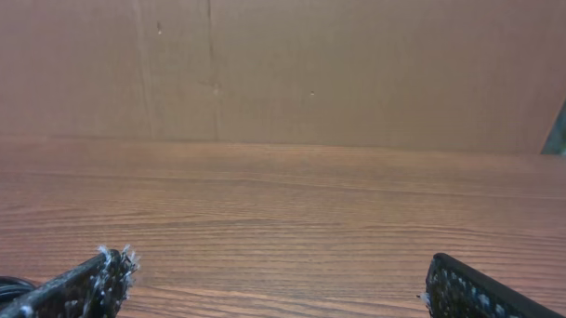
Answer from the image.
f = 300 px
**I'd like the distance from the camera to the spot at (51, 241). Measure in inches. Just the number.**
14.4

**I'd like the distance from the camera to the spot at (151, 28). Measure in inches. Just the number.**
22.2

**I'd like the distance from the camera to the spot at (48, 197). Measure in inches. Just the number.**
17.7

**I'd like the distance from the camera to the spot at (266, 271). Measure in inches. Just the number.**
12.9

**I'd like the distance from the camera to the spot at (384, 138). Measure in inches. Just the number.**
24.5

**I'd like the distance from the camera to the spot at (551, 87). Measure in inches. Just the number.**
22.1

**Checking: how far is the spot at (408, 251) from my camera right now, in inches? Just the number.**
14.1

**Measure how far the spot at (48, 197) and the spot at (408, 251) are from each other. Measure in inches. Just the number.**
20.2

